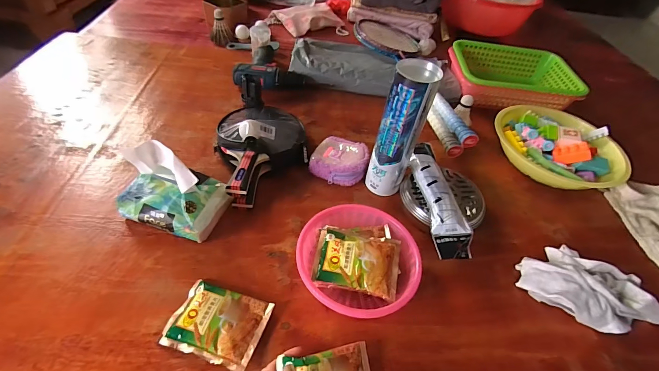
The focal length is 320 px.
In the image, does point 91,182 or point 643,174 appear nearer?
point 91,182

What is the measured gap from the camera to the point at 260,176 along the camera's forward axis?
1.912 ft

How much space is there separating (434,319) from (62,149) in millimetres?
697

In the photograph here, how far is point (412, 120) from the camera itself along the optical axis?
0.479 m

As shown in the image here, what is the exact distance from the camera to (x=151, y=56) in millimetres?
858

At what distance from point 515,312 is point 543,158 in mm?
320

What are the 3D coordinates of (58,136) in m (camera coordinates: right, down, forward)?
(-0.508, -0.092, 0.607)

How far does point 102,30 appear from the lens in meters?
0.927

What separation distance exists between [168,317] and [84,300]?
0.110 m

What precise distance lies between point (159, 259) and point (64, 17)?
2.065m

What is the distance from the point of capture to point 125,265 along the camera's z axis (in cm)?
45.6

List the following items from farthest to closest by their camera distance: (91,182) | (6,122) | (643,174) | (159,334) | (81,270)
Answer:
1. (643,174)
2. (6,122)
3. (91,182)
4. (81,270)
5. (159,334)

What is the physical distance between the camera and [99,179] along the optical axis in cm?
56.6

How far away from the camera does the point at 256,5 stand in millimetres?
1116

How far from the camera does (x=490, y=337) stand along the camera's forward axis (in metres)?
0.439

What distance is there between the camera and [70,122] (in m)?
0.639

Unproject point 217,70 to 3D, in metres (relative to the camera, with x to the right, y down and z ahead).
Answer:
(-0.293, -0.300, 0.846)

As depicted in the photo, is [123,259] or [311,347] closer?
[311,347]

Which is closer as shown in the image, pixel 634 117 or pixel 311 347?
pixel 311 347

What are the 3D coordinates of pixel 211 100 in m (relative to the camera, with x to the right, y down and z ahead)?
(-0.273, -0.195, 0.747)

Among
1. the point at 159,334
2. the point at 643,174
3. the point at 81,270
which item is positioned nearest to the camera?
the point at 159,334

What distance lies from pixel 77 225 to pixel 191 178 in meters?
0.211

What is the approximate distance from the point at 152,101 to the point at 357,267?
593mm
